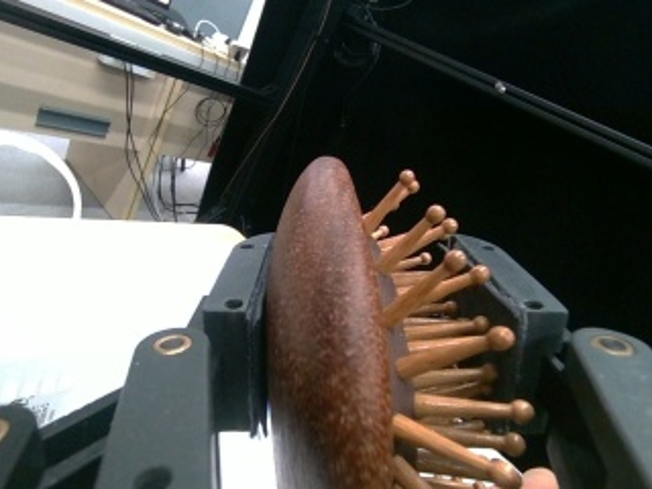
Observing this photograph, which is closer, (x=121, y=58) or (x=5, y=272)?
(x=5, y=272)

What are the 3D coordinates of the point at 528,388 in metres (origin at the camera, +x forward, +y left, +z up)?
(0.081, -0.037, -0.026)

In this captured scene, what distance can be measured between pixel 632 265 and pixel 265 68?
113.3cm

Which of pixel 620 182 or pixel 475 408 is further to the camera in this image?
pixel 620 182

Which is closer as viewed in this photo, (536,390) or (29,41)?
(536,390)

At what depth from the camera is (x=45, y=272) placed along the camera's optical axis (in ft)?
0.944

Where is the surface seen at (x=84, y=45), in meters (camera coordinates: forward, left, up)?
(0.964, 0.537, 0.442)

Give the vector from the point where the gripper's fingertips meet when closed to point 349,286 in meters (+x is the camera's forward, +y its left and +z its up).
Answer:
(-0.041, 0.003, 0.001)

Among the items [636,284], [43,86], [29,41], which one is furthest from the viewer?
[43,86]

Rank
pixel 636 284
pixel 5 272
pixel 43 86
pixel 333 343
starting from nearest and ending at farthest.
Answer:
pixel 333 343
pixel 5 272
pixel 636 284
pixel 43 86

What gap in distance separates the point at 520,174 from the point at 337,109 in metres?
0.655

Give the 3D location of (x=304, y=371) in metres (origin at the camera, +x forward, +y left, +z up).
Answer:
(0.068, 0.003, -0.020)

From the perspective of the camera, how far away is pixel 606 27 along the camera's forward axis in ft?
3.320

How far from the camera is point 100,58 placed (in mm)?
1286

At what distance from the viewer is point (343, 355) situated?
0.066m

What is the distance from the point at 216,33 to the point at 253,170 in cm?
65.8

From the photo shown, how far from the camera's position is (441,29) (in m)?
1.264

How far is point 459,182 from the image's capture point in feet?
4.128

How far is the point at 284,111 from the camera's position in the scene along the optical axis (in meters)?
1.417

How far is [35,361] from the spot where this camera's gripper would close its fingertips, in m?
0.167

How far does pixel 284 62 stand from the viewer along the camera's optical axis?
139.3cm

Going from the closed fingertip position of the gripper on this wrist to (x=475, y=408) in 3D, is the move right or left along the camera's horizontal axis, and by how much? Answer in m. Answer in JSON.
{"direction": "right", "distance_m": 0.019}

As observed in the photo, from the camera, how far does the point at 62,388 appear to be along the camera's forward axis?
21.8 centimetres

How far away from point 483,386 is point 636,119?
114.4 centimetres

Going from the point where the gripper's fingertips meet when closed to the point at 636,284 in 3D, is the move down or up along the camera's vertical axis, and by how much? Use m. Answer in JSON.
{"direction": "down", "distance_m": 0.082}

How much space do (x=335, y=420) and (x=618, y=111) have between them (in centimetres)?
118.5

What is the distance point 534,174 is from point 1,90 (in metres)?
1.446
